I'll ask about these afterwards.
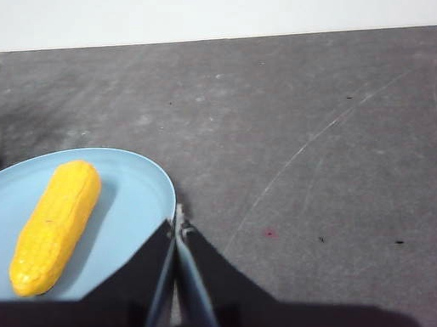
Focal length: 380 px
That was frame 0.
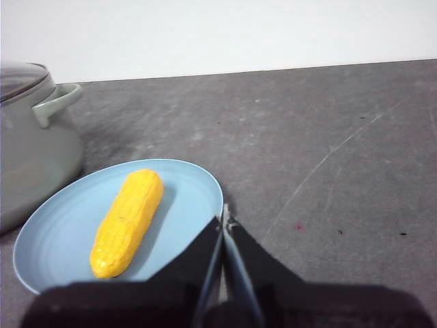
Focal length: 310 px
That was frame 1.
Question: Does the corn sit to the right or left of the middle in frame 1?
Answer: Left

